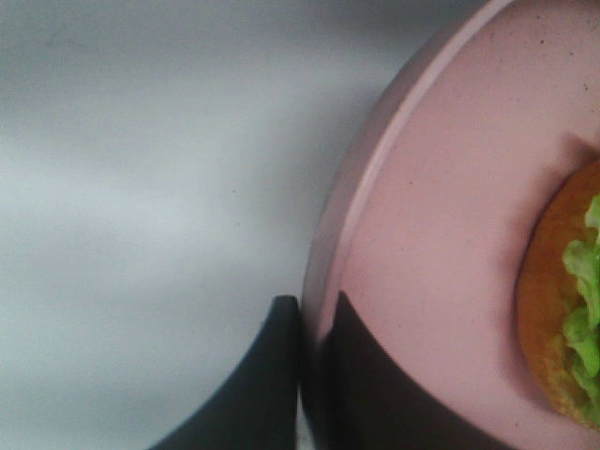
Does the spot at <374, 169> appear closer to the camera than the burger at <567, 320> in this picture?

Yes

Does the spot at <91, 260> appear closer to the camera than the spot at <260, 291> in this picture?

Yes

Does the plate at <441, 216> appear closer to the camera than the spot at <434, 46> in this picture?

No

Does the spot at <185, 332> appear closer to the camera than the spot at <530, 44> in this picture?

No

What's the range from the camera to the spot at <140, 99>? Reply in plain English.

The depth is 20.2 cm.

